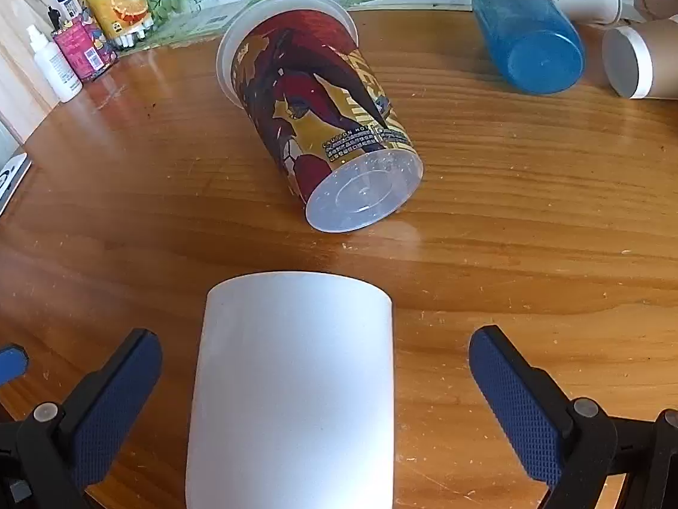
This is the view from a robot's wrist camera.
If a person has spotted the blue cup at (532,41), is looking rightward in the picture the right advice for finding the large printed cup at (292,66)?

no

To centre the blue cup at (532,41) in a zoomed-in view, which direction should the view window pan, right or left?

right

